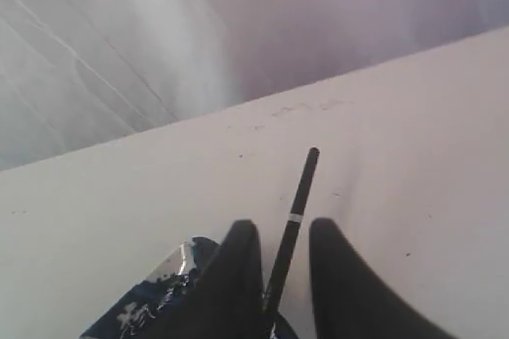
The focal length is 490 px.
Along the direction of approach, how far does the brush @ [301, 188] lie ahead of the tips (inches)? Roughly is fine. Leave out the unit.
9

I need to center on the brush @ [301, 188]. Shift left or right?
right

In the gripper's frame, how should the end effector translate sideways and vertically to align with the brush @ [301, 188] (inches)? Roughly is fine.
right 1, down 4

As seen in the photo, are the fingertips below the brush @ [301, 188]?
yes

